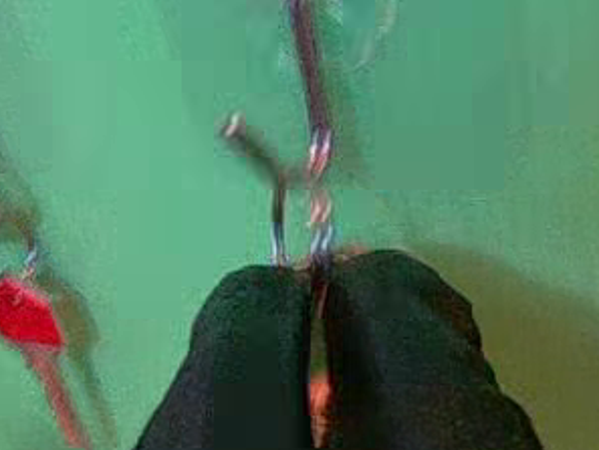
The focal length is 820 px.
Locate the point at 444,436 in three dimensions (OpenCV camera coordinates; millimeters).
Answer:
(12, 18, 69)

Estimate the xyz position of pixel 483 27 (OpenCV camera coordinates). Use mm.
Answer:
(20, -21, 89)

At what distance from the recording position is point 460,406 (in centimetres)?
7.3

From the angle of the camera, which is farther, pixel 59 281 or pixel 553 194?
pixel 59 281

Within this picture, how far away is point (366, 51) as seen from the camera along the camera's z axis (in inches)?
3.87

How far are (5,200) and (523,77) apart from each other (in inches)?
4.34

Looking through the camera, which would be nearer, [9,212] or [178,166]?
[178,166]

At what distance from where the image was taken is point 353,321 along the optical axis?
9.0cm

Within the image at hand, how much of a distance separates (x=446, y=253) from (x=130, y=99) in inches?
2.13

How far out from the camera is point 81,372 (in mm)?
177

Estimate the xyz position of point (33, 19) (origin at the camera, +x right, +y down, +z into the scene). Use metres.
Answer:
(-0.043, -0.033, 0.129)

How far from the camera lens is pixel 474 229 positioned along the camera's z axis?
102mm

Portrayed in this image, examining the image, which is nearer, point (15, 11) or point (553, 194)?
point (553, 194)

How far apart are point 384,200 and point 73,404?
10.9cm

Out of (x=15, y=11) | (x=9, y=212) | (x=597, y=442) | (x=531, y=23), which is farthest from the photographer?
(x=9, y=212)

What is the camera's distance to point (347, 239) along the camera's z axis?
0.372ft

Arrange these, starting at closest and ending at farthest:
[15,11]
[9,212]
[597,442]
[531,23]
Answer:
[531,23] < [597,442] < [15,11] < [9,212]

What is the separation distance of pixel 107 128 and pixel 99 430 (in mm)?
83

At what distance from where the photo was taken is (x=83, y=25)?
4.84 inches

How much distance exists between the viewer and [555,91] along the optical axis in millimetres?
88

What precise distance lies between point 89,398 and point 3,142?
0.062 meters

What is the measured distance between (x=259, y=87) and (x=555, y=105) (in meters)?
0.039

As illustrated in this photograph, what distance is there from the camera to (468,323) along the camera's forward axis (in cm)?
9.6
